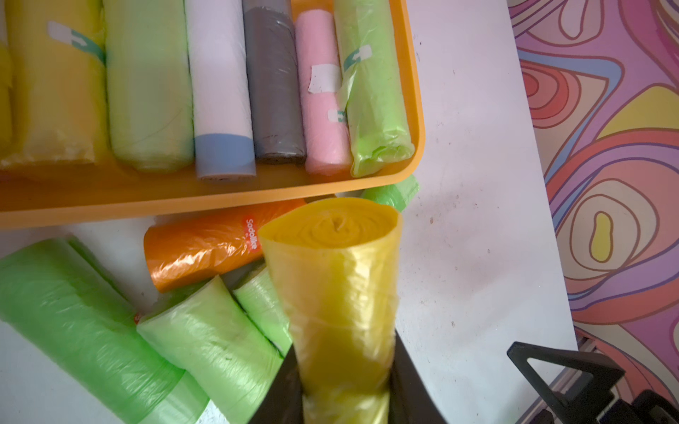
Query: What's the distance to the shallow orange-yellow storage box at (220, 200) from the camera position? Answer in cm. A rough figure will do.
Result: Roughly 15 cm from the viewpoint.
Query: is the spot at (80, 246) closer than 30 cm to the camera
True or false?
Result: True.
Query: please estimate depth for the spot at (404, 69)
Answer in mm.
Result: I'd say 234 mm.
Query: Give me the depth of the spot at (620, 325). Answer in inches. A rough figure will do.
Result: Somewhere near 18 in.
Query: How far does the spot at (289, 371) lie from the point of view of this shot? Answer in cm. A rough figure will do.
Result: Estimated at 7 cm.
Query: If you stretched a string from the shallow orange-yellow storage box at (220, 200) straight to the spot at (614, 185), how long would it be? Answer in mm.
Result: About 629 mm, straight-line.
